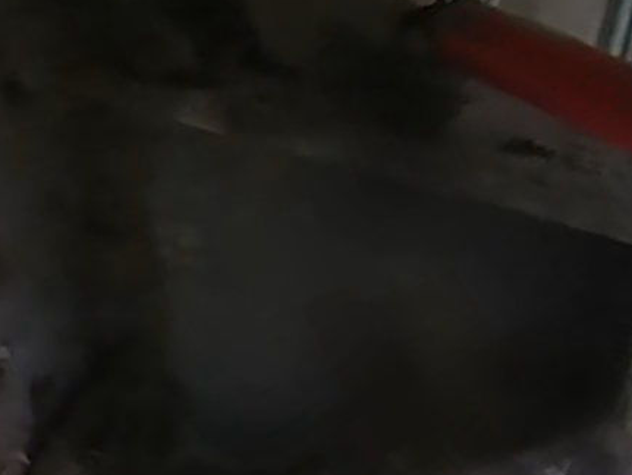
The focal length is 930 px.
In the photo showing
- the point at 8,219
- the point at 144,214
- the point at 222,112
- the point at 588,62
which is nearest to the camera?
the point at 588,62

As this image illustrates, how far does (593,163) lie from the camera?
40.7cm

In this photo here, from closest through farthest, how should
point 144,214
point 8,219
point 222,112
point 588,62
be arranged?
point 588,62
point 222,112
point 8,219
point 144,214

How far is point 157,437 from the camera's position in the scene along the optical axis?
0.62 meters

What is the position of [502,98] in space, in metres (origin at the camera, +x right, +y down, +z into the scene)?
(0.082, -0.061, 0.413)

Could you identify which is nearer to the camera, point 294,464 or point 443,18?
point 443,18

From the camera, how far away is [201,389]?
2.002 feet

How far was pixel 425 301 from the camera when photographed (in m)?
0.52

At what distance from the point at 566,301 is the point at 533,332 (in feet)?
0.12

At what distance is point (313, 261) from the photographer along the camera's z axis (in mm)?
541

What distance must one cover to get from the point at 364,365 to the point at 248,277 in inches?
3.49

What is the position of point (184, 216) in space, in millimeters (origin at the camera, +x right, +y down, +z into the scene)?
(-81, -13, 573)

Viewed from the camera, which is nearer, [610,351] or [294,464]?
[610,351]

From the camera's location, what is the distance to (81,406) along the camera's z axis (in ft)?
1.98

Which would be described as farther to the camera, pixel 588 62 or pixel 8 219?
pixel 8 219

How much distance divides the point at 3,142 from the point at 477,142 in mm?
241

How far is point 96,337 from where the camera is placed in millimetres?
615

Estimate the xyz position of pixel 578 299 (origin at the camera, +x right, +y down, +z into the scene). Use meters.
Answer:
(0.129, 0.031, 0.457)

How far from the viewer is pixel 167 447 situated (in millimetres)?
622

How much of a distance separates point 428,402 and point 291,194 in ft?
0.48

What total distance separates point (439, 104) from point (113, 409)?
1.020 ft

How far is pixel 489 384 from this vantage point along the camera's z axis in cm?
52.7

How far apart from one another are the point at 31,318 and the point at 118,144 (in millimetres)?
119
